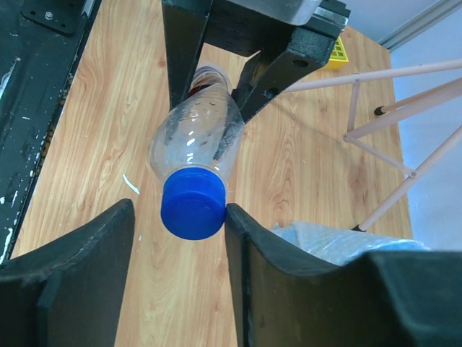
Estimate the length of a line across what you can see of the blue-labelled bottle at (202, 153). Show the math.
Actual size ≈ 4.7 cm
Endpoints: (151, 142), (235, 160)
Apparent size = sqrt((235 - 151)^2 + (160 - 142)^2) = 86 px
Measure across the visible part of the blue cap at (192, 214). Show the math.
Actual size ≈ 3.3 cm
Endpoints: (189, 239), (198, 168)
Apparent size = sqrt((198 - 189)^2 + (239 - 168)^2) = 72 px
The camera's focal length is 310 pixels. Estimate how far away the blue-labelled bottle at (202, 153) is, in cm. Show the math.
Depth = focal length * actual size / apparent size = 310 * 4.7 / 86 = 16.9 cm
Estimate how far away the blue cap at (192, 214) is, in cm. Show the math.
Depth = focal length * actual size / apparent size = 310 * 3.3 / 72 = 14.2 cm
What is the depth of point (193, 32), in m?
0.147
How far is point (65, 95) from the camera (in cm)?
41.1
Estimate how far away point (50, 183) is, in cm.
37.1
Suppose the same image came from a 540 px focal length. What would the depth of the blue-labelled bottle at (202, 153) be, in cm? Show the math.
Depth = focal length * actual size / apparent size = 540 * 4.7 / 86 = 29.5 cm
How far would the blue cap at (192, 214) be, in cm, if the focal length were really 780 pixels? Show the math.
Depth = focal length * actual size / apparent size = 780 * 3.3 / 72 = 35.8 cm
